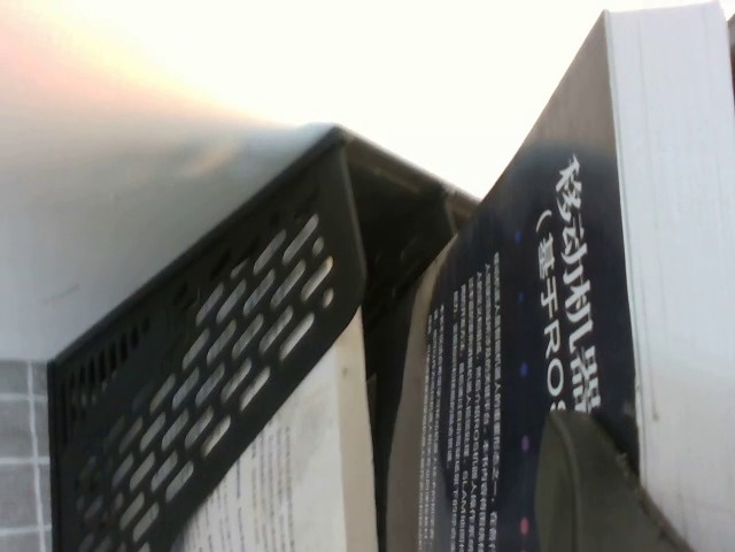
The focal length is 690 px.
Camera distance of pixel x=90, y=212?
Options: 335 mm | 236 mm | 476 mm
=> 335 mm
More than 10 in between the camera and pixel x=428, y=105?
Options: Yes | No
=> Yes
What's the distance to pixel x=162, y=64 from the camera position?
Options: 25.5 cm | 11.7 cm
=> 25.5 cm
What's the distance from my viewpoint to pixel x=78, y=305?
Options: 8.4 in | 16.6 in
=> 16.6 in
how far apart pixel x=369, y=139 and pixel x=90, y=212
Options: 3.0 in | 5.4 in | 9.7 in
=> 5.4 in
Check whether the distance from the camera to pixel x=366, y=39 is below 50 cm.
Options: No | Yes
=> Yes
